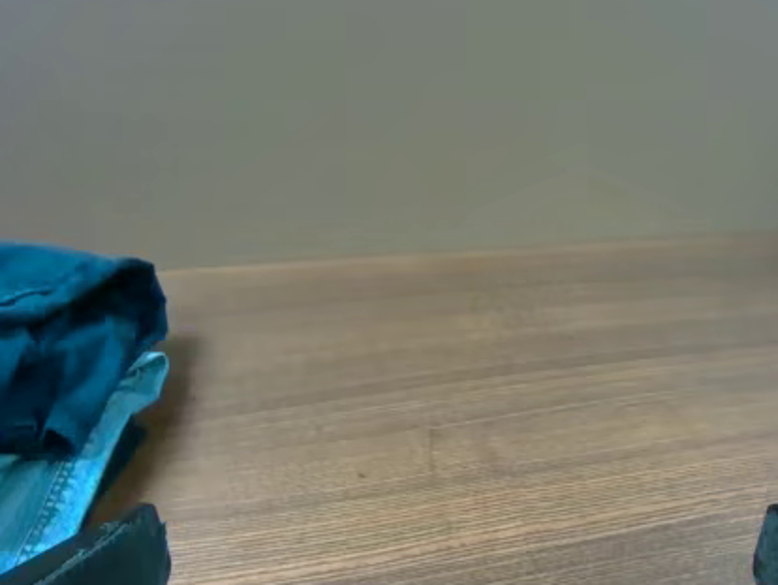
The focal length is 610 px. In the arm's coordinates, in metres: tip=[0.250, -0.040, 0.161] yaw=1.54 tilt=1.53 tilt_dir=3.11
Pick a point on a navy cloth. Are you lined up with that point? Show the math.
Navy cloth: pixel (12, 326)
Spot straight below the gripper: below the picture
Error right in the picture ≈ -0.222 m
Error up in the picture ≈ 0.194 m
Picture right, in the arm's axes = (cos(yaw), sin(yaw)) = (cos(1.54), sin(1.54)) = (0.031, 1.000)
Picture up, in the arm's axes = (-sin(yaw), cos(yaw)) = (-1.000, 0.031)
Move = error right × picture right + error up × picture up = -0.222 × (0.031, 1.000) + 0.194 × (-1.000, 0.031) = (-0.201, -0.216) m
Target = tip + move = (0.250, -0.040) + (-0.201, -0.216) = (0.049, -0.256) m
Length of the move = √((-0.201)² + (-0.216)²) = 0.295 m
Lined up (within 0.02 m)? 0.295 ≥ 0.02, so no
